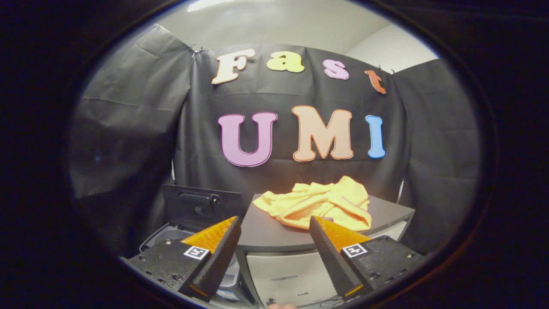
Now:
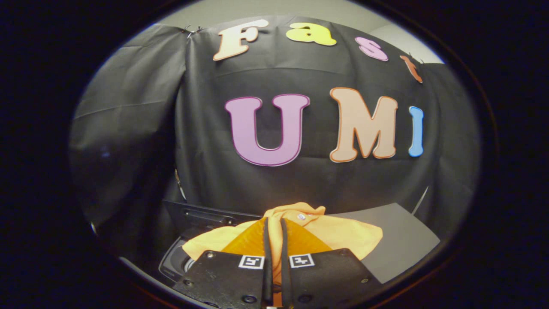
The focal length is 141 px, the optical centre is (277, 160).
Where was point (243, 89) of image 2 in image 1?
[232, 107]
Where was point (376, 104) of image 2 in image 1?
[331, 116]
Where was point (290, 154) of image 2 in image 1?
[263, 156]
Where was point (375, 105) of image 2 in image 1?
[329, 117]
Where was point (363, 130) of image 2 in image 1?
[319, 136]
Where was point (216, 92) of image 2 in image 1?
[211, 109]
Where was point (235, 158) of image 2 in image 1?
[222, 161]
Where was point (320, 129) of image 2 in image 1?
[286, 137]
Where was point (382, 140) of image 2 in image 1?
[338, 144]
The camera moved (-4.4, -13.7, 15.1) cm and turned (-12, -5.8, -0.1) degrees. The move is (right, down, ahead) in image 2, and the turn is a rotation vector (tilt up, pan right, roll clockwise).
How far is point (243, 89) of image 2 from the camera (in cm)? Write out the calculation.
In image 1: (232, 107)
Lens distortion: too large to triangulate
Estimated depth ≈ 44.9 cm
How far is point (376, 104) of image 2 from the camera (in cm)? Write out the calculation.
In image 1: (331, 116)
Lens distortion: too large to triangulate
Estimated depth ≈ 40.7 cm
